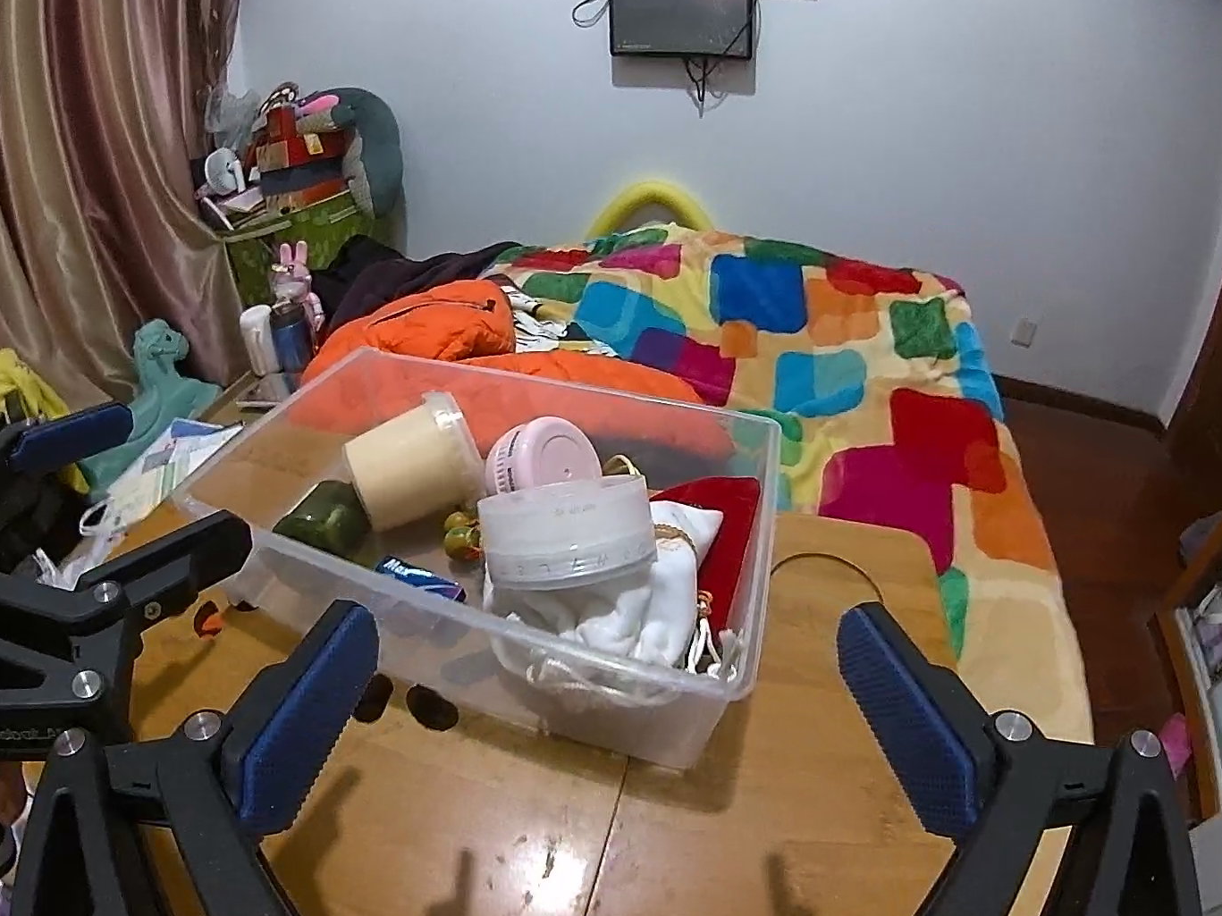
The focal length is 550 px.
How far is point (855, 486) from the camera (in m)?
0.530
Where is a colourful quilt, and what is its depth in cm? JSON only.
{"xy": [838, 362], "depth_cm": 68.4}
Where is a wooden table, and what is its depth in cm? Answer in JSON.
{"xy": [614, 862], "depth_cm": 16.6}
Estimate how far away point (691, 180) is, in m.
1.530
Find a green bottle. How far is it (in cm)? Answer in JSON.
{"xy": [324, 518], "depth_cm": 24.1}
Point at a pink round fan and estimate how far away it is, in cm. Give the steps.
Position in the image: (543, 460)
Endpoints: (486, 461), (592, 444)
Apparent span = sqrt((592 - 486)**2 + (461 - 444)**2) = 107 px
Real span ~ 5.7 cm
Distance from the camera = focal length * real span / apparent span = 550 * 5.7 / 107 = 29.3 cm
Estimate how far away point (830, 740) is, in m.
0.207
